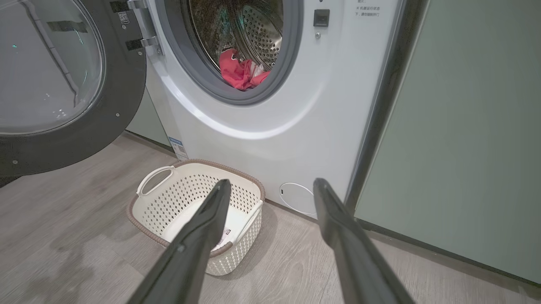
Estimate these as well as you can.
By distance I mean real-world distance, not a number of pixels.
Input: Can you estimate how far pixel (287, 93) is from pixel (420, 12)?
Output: 23.2 centimeters
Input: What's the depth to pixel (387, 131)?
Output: 35.8 centimeters
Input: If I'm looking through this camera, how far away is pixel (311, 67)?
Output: 36.0 centimeters
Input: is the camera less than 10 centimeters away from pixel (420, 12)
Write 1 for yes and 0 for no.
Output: 0
